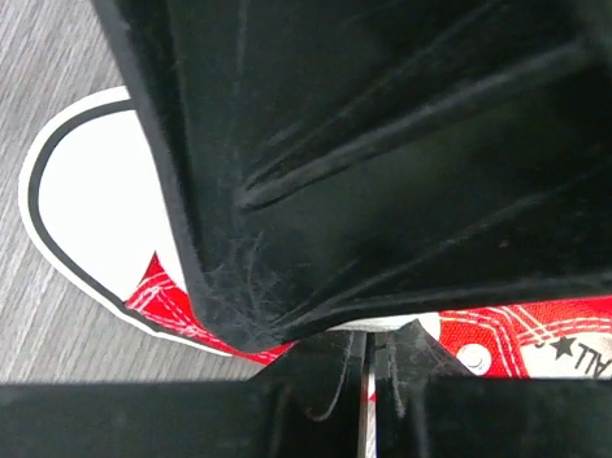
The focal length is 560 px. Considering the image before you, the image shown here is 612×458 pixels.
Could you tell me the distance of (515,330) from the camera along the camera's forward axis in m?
0.157

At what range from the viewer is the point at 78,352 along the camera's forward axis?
224mm

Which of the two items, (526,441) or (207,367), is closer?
(526,441)

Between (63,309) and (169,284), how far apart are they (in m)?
0.070

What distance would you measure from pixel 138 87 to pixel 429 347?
0.200 feet

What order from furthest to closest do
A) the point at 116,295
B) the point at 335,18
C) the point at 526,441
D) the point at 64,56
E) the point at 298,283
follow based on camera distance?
the point at 64,56 → the point at 116,295 → the point at 298,283 → the point at 335,18 → the point at 526,441

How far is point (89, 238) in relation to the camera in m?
0.178

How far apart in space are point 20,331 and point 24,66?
0.325 ft

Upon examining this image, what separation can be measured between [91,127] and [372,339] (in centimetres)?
11.9

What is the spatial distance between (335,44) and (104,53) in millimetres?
189

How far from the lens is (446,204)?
0.204 ft

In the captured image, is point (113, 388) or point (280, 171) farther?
point (280, 171)

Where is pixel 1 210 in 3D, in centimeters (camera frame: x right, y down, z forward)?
(-11.2, -0.7, 22.4)

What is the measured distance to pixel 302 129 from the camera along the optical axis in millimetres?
63

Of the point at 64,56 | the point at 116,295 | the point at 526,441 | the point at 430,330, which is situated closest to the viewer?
the point at 526,441

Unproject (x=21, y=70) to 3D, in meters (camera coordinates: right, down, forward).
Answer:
(-0.105, -0.059, 0.222)

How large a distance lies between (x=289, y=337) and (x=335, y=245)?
23 mm

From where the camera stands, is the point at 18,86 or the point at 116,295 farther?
the point at 18,86

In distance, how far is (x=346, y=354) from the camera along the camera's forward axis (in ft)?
0.303

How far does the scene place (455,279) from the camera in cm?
6.4

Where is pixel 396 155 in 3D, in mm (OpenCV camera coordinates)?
(10, -8, 60)

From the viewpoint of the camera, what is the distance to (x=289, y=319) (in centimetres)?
8.6

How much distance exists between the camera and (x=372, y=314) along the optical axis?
0.256 ft
